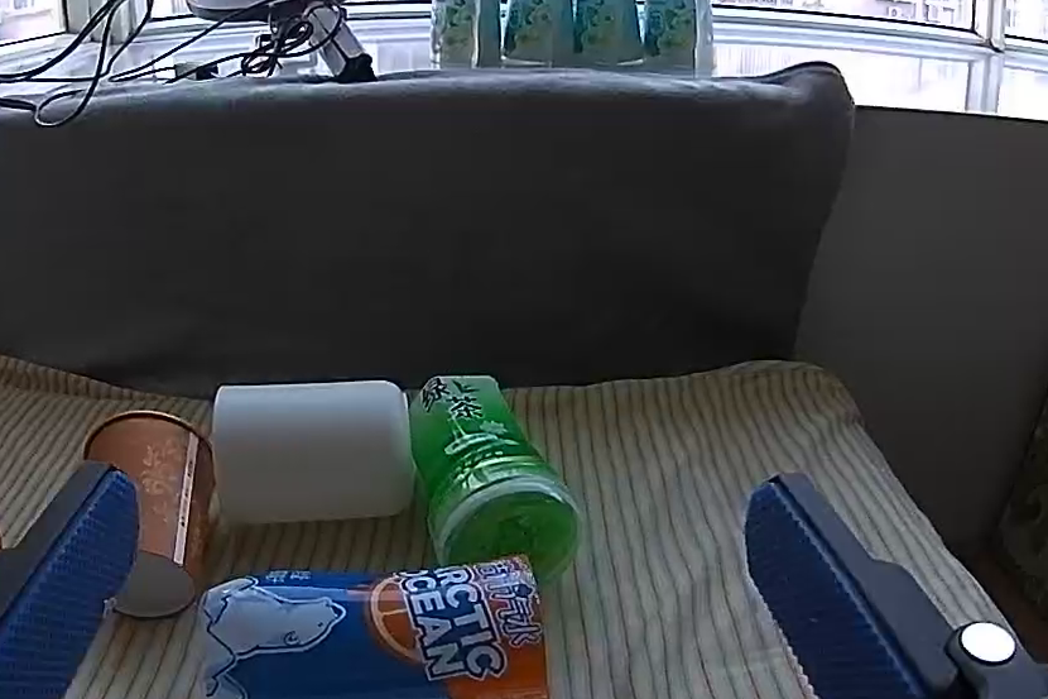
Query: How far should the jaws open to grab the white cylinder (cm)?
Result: Looks like 9.5 centimeters.
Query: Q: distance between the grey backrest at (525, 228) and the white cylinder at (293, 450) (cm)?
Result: Roughly 23.4 centimeters.
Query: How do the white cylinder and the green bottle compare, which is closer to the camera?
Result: The green bottle.
